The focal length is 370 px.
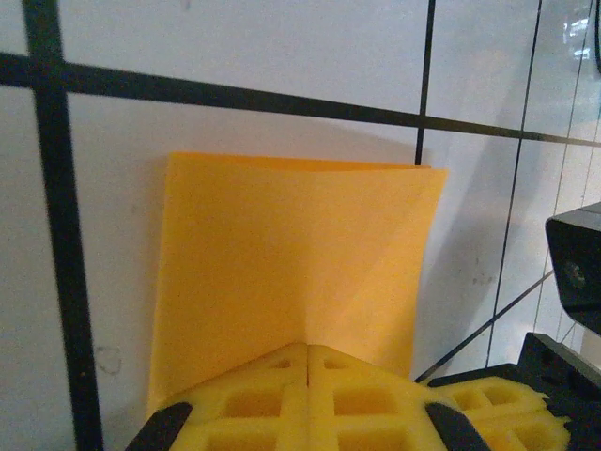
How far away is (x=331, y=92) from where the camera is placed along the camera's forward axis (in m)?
0.087

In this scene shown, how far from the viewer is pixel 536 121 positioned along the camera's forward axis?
7.81 inches

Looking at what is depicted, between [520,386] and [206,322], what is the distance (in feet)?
0.401

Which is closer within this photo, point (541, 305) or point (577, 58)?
point (577, 58)

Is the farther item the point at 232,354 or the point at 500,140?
the point at 500,140

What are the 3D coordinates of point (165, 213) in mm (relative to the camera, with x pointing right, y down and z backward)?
(-23, -2, -64)

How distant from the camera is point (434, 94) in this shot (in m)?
0.119

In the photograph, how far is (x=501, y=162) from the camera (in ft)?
0.564

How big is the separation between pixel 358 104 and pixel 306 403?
70mm

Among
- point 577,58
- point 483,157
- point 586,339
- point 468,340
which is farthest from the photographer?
point 586,339

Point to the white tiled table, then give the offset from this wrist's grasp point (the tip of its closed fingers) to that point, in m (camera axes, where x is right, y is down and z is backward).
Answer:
[234, 55], offset (-0.013, -0.066, 0.026)

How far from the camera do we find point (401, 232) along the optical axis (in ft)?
0.383

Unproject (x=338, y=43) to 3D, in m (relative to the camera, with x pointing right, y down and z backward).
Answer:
(0.009, -0.043, -0.086)

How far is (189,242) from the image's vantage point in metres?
0.067

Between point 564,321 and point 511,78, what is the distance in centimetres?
32.2

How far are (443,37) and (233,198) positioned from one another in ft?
0.304

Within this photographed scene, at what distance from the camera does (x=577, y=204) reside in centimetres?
31.8

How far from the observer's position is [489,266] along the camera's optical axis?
0.186m
